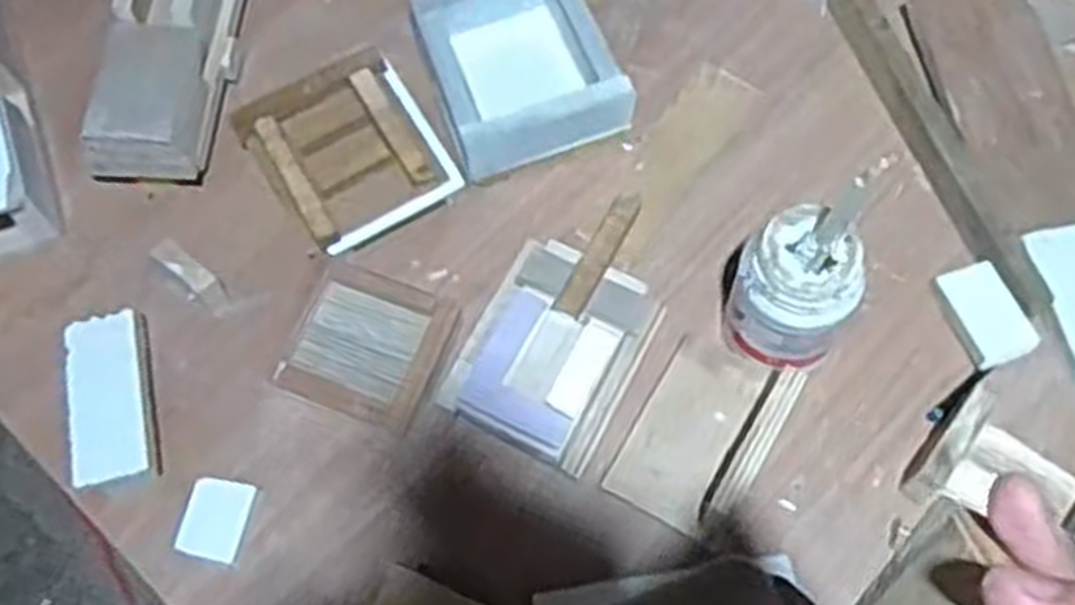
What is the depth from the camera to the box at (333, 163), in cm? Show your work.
Opposite edges: (299, 79), (397, 227)
Physical size across the line of sight: about 13.2 cm
Apparent size = sqrt((397 - 299)^2 + (227 - 79)^2) = 178 px
Focal length: about 1130 px
Depth = focal length * physical size / apparent size = 1130 * 13.2 / 178 = 83.8 cm
